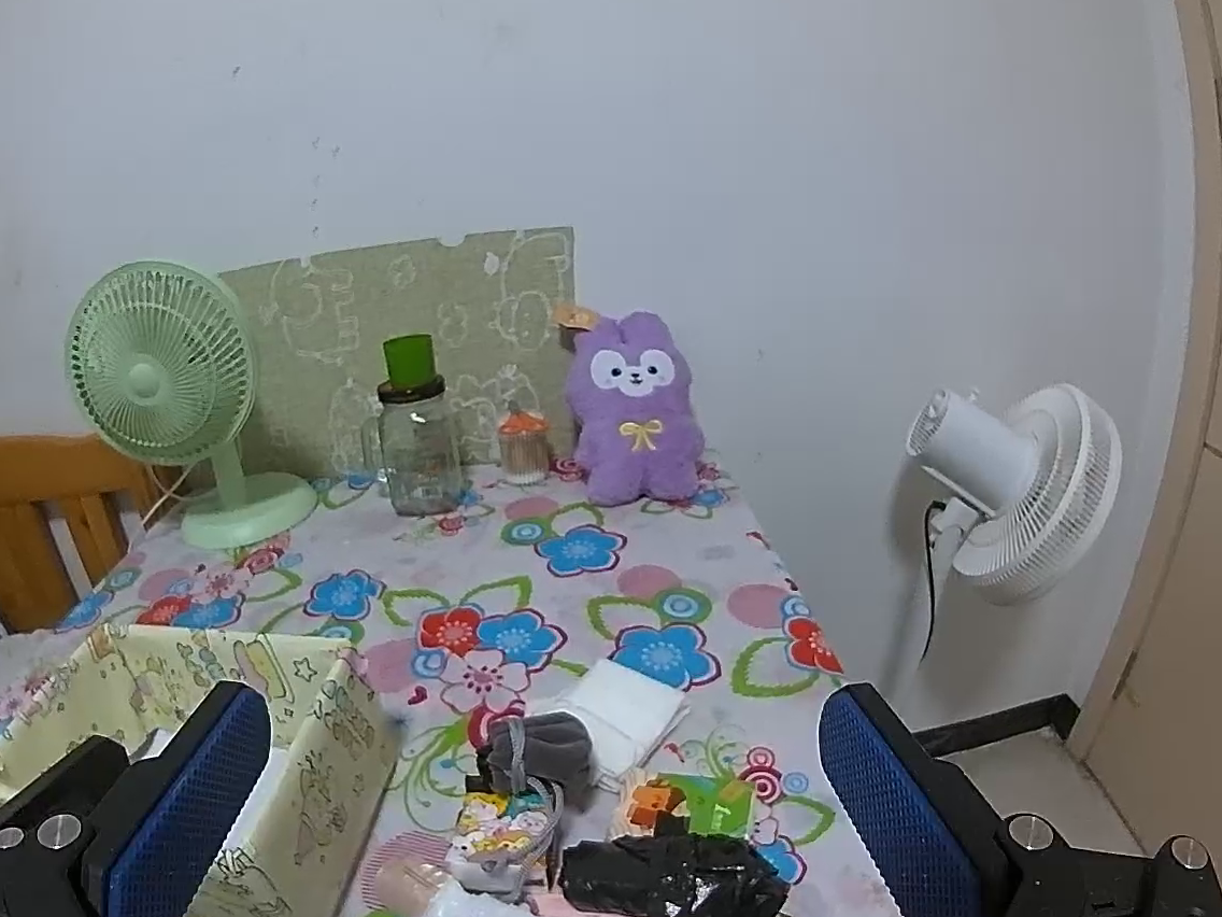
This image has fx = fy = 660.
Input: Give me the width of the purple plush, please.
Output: Around 12 centimeters across.
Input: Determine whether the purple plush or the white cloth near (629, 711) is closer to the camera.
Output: Going with the white cloth.
